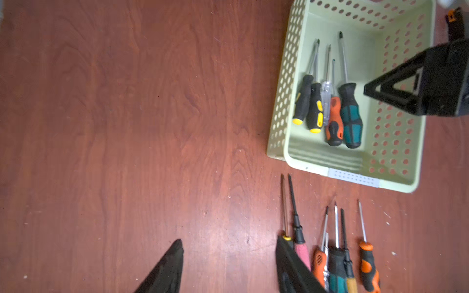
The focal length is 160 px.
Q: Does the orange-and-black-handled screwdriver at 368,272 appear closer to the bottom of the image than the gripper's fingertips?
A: yes
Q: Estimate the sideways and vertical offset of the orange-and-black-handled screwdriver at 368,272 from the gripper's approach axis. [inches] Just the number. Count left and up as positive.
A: -9.5, -8.7
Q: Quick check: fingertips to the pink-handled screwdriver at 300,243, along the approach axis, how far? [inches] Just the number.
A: 4.5
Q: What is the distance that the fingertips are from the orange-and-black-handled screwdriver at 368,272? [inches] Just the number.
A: 13.5
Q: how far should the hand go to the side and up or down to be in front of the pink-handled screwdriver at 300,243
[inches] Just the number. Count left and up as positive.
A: -4.5, -6.5
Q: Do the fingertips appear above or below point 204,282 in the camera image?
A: above
